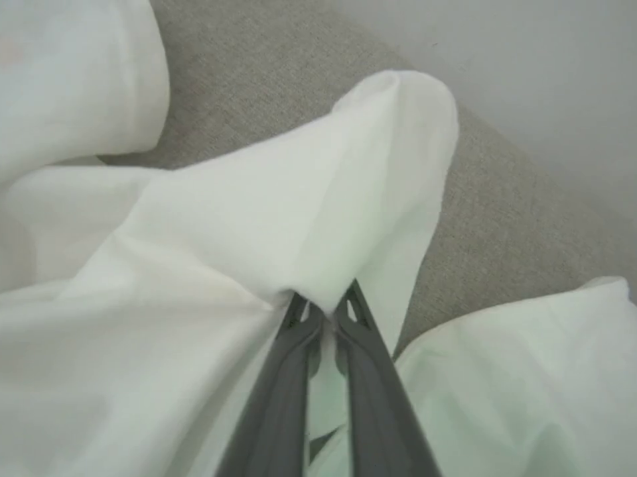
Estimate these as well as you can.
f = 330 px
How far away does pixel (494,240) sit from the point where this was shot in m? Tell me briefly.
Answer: Estimated at 0.182 metres.
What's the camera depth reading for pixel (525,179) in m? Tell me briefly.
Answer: Roughly 0.214 metres from the viewpoint.
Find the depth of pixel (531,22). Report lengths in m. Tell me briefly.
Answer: I'd say 0.236 metres.
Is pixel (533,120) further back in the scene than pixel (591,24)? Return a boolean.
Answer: True
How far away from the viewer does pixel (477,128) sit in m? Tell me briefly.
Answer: Estimated at 0.215 metres.
